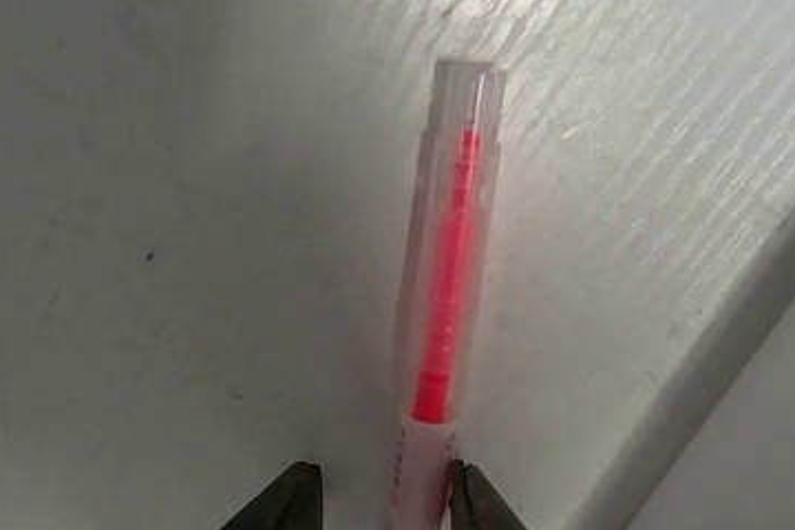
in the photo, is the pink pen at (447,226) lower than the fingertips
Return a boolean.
False

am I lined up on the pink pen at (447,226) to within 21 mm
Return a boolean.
False

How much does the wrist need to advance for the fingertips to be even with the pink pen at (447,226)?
Around 0.8 in

